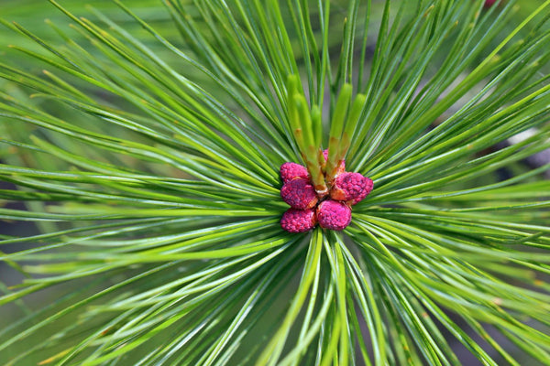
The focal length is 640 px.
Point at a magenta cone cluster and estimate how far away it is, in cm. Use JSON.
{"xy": [316, 204], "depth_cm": 20.7}
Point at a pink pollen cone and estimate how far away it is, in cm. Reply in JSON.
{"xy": [351, 188], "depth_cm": 19.8}
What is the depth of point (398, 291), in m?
0.192
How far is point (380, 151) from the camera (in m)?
0.208
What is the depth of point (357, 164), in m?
0.219
